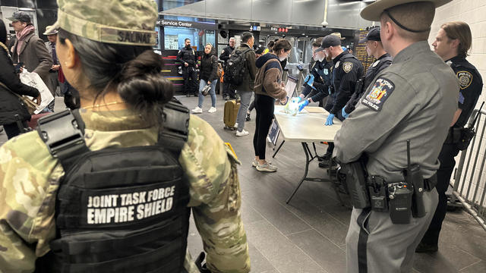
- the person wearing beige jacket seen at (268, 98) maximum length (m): 1.42
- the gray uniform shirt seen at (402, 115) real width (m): 0.57
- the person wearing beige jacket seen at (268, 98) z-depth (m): 4.05
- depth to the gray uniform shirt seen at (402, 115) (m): 1.63
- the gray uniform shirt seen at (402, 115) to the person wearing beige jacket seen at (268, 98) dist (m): 2.48
